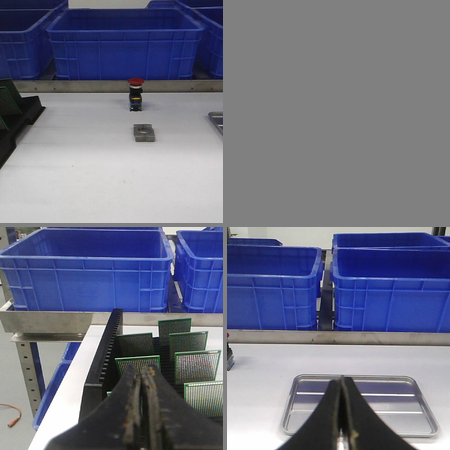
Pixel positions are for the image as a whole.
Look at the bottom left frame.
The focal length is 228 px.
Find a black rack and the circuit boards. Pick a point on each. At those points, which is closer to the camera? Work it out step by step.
Black rack: at (103, 362), depth ~ 29.0 cm
Circuit boards: at (196, 367), depth ~ 32.8 cm
Depths: 29.0 < 32.8
Closer to the camera: black rack
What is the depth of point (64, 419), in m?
0.33
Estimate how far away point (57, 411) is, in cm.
34.5
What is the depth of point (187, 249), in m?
0.60
